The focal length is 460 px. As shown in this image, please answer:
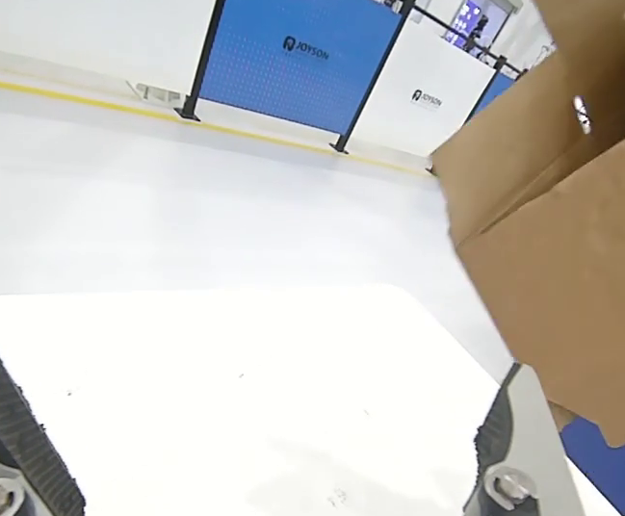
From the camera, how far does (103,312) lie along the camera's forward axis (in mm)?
472

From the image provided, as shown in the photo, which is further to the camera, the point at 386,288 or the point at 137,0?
the point at 137,0

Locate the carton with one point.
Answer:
[610,219]

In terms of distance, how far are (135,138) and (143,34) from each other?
645 millimetres

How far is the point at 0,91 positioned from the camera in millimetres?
2323

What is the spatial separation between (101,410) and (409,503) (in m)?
0.318

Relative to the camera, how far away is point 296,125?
3919 mm

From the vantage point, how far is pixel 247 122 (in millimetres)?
3643

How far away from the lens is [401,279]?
261.6 centimetres

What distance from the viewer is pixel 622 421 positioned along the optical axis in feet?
0.676

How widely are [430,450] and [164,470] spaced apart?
0.321 m

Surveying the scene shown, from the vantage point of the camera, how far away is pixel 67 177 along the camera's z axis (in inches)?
77.90

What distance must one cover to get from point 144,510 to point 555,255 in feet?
1.056

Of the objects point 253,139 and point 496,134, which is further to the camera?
point 253,139

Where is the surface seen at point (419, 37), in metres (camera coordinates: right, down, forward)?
(0.795, -1.635, 3.840)

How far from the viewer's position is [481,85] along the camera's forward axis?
4463 millimetres

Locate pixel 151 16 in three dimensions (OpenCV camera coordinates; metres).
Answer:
(-0.896, -1.330, 2.766)

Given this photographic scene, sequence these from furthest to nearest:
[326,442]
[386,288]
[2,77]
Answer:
[2,77] > [386,288] > [326,442]
